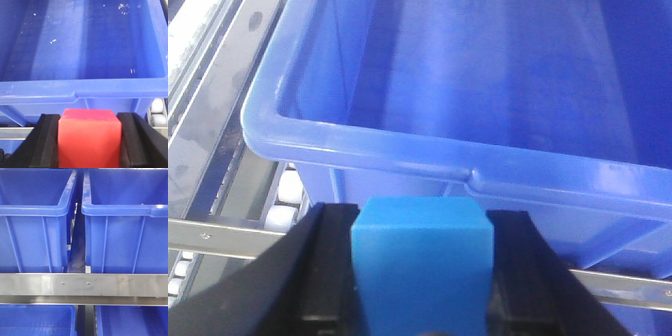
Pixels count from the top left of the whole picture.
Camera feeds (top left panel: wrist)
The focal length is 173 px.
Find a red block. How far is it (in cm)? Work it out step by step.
Location: (89, 138)
Edge pixels: (57, 138), (121, 138)
Size in pixels = 121 - 57 = 64 px
Real size ~ 3.4 cm
Distance from the camera = focal length * real size / size in pixels = 173 * 3.4 / 64 = 9.2 cm
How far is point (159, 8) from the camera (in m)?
0.248
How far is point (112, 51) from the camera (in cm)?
43.6
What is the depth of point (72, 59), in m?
0.436
